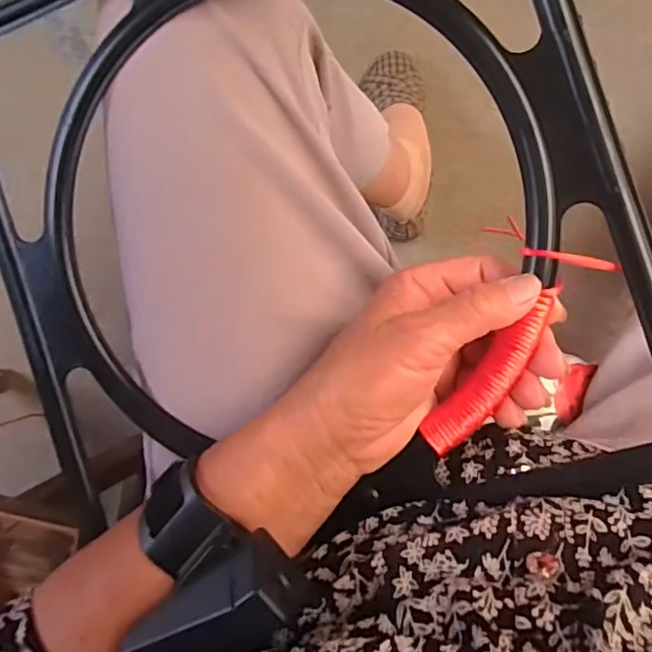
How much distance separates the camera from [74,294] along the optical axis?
355mm

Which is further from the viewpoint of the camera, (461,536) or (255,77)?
(255,77)

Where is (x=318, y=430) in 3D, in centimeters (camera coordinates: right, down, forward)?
(-0.1, 4.3, 26.7)

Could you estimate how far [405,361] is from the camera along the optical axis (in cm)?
25.6

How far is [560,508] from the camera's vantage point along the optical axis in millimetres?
256

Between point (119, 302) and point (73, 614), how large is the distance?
0.153 m

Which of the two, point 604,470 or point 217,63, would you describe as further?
point 217,63

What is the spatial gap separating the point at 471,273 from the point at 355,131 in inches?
9.08

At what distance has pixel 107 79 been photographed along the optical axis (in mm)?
320

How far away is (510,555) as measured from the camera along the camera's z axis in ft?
0.809

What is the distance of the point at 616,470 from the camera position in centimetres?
27.1

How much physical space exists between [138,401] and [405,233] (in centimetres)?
48.2

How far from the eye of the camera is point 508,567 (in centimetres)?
24.4

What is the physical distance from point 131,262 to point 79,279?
30mm

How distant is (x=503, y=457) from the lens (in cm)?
29.0

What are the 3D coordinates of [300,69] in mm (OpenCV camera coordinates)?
(-14, -158, 352)

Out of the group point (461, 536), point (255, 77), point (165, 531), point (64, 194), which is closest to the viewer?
point (461, 536)

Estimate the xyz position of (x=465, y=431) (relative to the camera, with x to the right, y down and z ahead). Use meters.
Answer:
(0.068, 0.048, 0.287)

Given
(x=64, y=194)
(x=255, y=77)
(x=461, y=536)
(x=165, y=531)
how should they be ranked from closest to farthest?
(x=461, y=536) < (x=165, y=531) < (x=255, y=77) < (x=64, y=194)

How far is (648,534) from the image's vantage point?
0.809 ft

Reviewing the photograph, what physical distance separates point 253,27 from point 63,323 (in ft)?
0.646

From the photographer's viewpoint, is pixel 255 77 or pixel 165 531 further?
pixel 255 77
